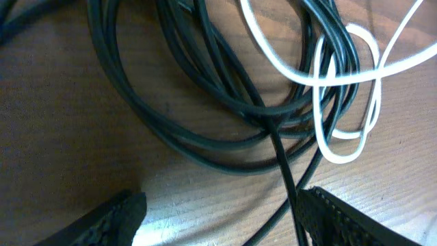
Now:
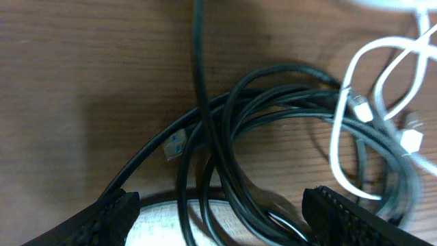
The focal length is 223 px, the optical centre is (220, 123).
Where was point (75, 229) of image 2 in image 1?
on the gripper
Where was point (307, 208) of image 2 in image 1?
on the gripper
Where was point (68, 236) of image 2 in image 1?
on the gripper
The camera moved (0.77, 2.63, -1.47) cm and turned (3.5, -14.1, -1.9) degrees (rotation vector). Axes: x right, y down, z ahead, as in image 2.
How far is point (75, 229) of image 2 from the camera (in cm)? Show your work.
Match in image 1: it moves with the camera, so can't triangulate
Depth ≈ 6.0 cm
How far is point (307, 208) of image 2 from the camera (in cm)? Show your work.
Match in image 1: it moves with the camera, so can't triangulate
Depth ≈ 9.3 cm
